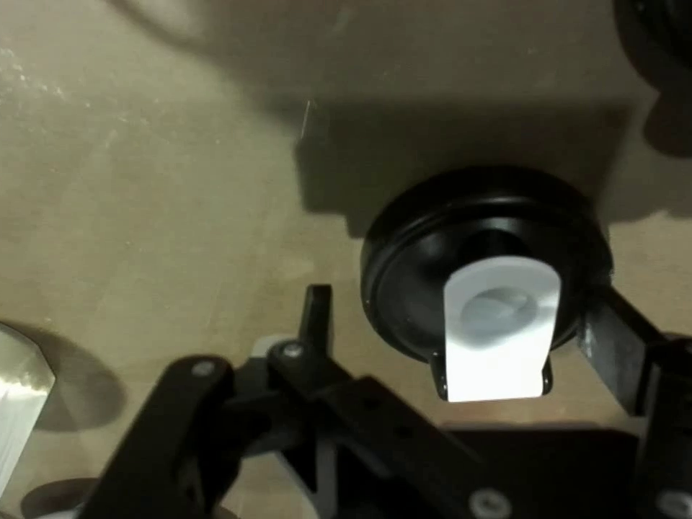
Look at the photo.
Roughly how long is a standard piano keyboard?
About 1.2 metres

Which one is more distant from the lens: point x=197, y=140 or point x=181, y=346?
Point x=181, y=346.

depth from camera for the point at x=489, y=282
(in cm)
16.2 centimeters.

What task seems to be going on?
A gripper seems to be reaching to grasp a round object.

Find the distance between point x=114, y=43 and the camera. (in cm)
16.3 centimeters.

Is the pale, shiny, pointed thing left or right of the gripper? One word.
Left

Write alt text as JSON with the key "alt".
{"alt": "A black robotic gripper around a round black object with a white tab, on a beige surface"}

